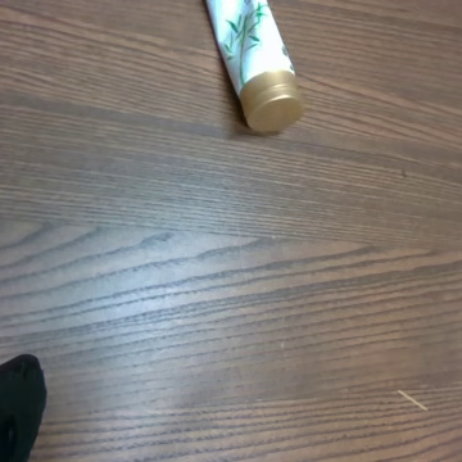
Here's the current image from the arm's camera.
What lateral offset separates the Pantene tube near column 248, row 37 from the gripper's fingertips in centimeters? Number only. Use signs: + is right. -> -0.7
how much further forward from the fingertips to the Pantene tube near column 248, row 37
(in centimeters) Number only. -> 29.5
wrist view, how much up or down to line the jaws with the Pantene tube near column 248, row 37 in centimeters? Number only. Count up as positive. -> +6.6
